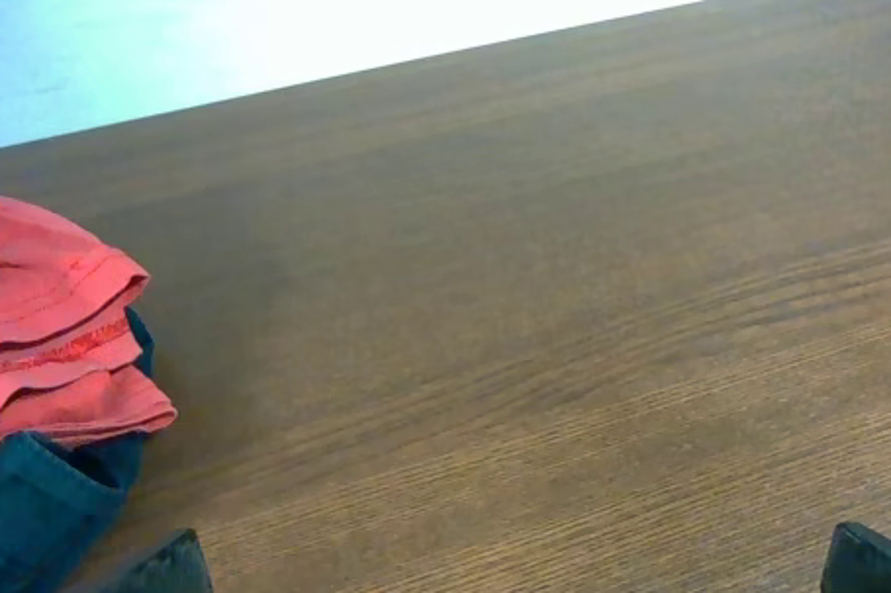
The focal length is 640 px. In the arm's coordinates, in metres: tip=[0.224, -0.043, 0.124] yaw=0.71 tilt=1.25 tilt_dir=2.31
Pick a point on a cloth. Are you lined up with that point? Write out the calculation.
Cloth: pixel (24, 288)
Going straight down, the gripper lands: below the image
Gap right in the image ≈ -0.185 m
Gap up in the image ≈ 0.131 m
Image right, in the arm's axes = (cos(yaw), sin(yaw)) = (cos(0.71), sin(0.71)) = (0.758, 0.652)
Image up, in the arm's axes = (-sin(yaw), cos(yaw)) = (-0.652, 0.758)
Move = gap right × image right + gap up × image up = -0.185 × (0.758, 0.652) + 0.131 × (-0.652, 0.758) = (-0.226, -0.021) m
Goal = tip + move = (0.224, -0.043) + (-0.226, -0.021) = (-0.002, -0.064) m
Length of the move = √((-0.226)² + (-0.021)²) = 0.227 m
Lined up (within 0.02 m)? 0.227 ≥ 0.02, so no
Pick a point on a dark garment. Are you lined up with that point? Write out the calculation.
Dark garment: pixel (6, 537)
Going straight down, the gripper lands: below the image
Gap right in the image ≈ -0.167 m
Gap up in the image ≈ 0.051 m
Image right, in the arm's axes = (cos(yaw), sin(yaw)) = (cos(0.71), sin(0.71)) = (0.758, 0.652)
Image up, in the arm's axes = (-sin(yaw), cos(yaw)) = (-0.652, 0.758)
Move = gap right × image right + gap up × image up = -0.167 × (0.758, 0.652) + 0.051 × (-0.652, 0.758) = (-0.160, -0.070) m
Goal = tip + move = (0.224, -0.043) + (-0.160, -0.070) = (0.064, -0.113) m
Length of the move = √((-0.160)² + (-0.070)²) = 0.175 m
Lined up (within 0.02 m)? 0.175 ≥ 0.02, so no
